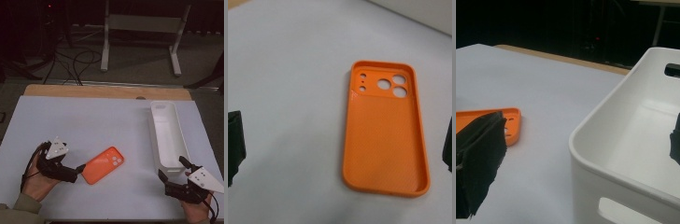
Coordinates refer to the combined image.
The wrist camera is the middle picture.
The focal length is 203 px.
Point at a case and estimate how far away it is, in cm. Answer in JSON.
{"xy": [384, 135], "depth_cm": 20.5}
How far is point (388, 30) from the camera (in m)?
0.309
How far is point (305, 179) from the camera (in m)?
0.184
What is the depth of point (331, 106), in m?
0.229
